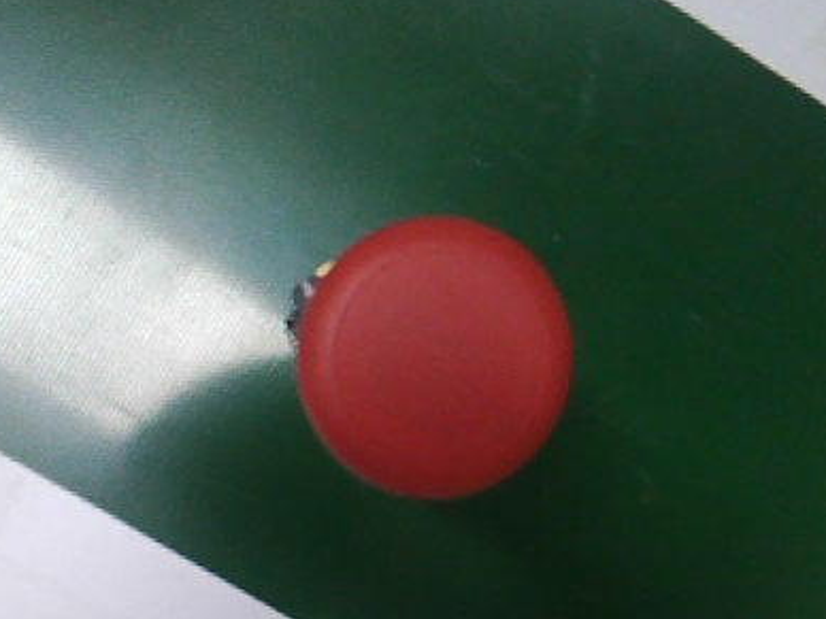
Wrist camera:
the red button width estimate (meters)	0.032
